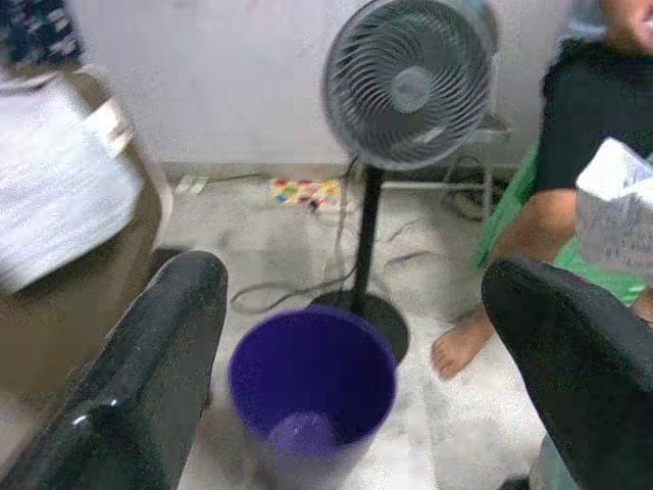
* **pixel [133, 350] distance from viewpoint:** 6.1 cm
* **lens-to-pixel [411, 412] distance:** 95.3 cm
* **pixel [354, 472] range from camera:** 83.8 cm
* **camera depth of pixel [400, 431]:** 91.5 cm
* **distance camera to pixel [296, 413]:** 89.6 cm
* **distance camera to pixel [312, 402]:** 89.1 cm
